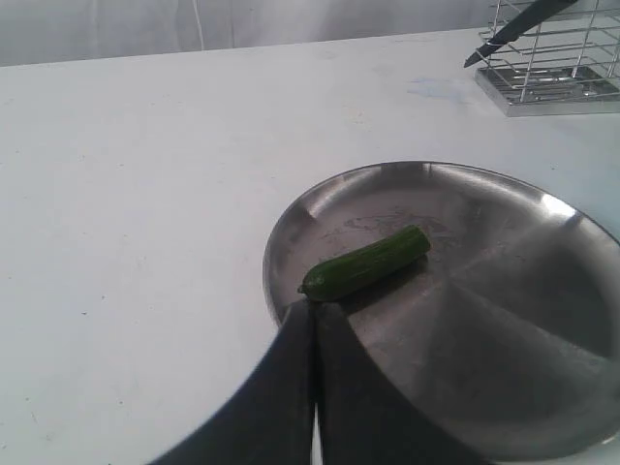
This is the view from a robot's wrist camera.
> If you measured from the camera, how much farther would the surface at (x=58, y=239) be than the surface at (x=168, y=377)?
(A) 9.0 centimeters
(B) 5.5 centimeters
(A)
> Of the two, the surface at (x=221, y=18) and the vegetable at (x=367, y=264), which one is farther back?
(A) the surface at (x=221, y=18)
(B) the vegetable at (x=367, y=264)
(A)
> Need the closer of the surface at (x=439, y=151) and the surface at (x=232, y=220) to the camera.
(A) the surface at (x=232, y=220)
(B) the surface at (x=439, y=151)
(A)
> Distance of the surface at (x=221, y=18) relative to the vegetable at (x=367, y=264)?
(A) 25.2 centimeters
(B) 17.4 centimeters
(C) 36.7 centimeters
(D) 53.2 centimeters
(D)
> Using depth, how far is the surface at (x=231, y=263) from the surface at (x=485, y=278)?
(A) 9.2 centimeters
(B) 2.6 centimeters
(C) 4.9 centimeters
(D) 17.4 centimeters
(D)
